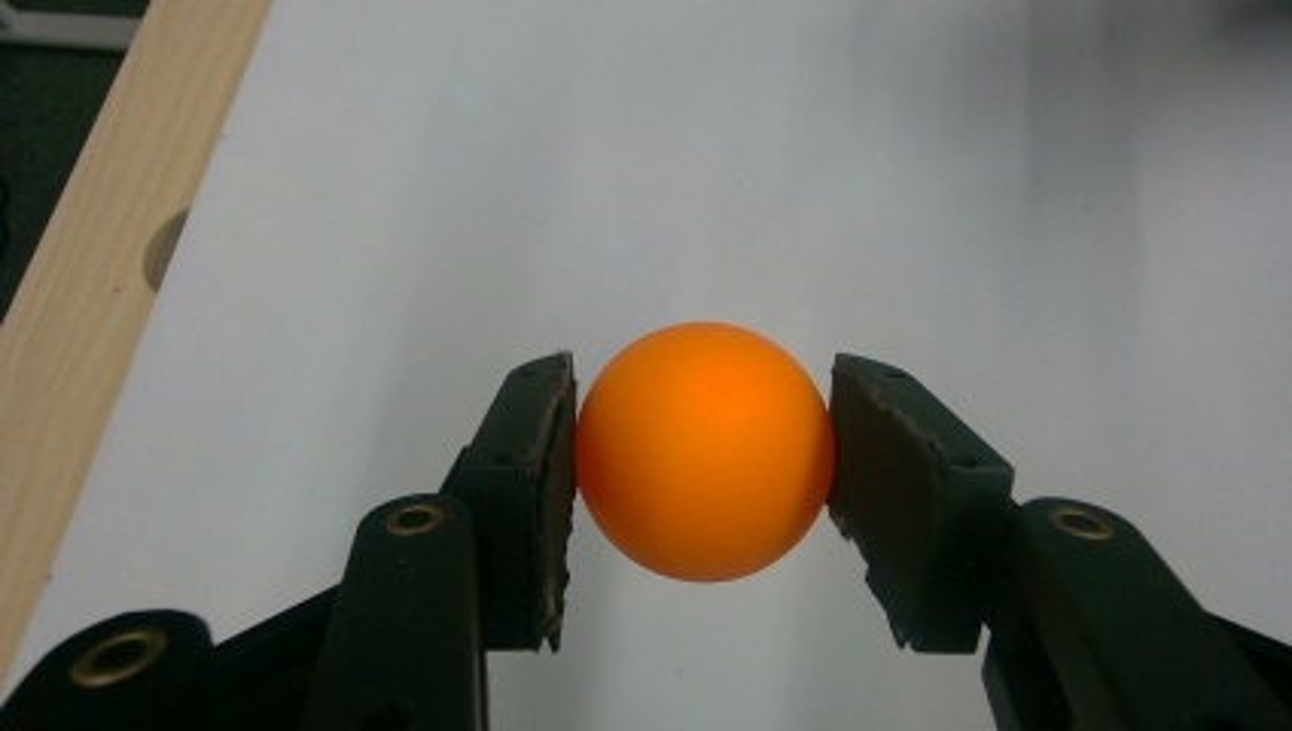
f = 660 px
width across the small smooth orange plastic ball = 1.3 inches
